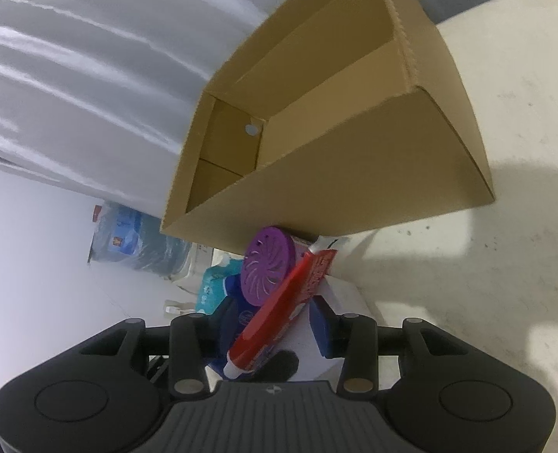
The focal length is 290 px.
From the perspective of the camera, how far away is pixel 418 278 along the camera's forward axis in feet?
0.62

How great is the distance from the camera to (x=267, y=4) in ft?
1.00

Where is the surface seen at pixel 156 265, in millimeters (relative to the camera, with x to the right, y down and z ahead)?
(-468, 149, 1049)

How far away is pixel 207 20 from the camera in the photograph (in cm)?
33.4

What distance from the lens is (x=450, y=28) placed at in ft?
0.64

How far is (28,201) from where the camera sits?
2.539ft

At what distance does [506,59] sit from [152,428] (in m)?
0.28

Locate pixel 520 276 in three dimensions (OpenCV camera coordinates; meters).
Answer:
(0.145, 0.030, 0.130)

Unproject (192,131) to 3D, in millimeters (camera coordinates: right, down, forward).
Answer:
(-114, -125, 359)

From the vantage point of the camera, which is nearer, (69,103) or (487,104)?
(487,104)

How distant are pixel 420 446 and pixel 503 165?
7.40 inches

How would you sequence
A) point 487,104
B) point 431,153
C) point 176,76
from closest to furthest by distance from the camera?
1. point 431,153
2. point 487,104
3. point 176,76

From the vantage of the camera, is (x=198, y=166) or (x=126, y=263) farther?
(x=126, y=263)

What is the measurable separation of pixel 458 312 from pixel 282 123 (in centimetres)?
32.1

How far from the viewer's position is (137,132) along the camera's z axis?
1.801ft

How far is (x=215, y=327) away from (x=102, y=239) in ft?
3.32

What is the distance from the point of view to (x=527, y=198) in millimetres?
136

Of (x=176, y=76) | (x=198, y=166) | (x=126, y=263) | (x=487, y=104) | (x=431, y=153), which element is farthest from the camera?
(x=126, y=263)

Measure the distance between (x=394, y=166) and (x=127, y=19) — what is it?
0.45 m

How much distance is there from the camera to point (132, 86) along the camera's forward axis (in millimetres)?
458

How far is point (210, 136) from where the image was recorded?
1.220ft

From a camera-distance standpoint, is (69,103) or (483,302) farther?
(69,103)

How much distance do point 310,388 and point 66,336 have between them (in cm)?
120.8
